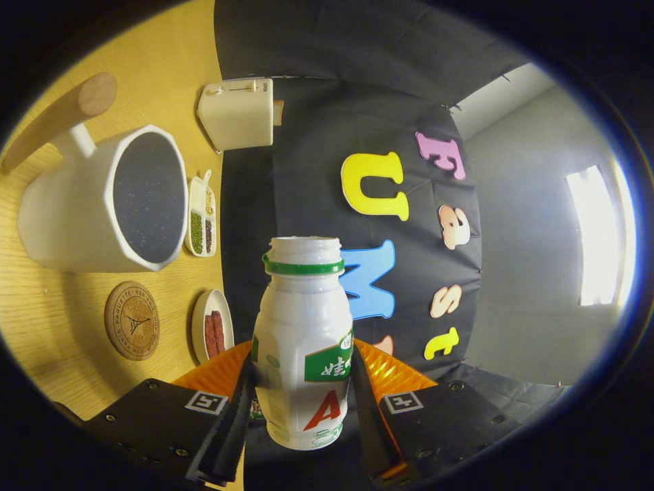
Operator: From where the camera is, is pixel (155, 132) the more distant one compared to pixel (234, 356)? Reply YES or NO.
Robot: NO
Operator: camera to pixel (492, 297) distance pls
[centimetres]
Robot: 124.4 cm
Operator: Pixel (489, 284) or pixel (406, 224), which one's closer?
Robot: pixel (406, 224)
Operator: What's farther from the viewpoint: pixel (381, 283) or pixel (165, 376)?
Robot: pixel (381, 283)
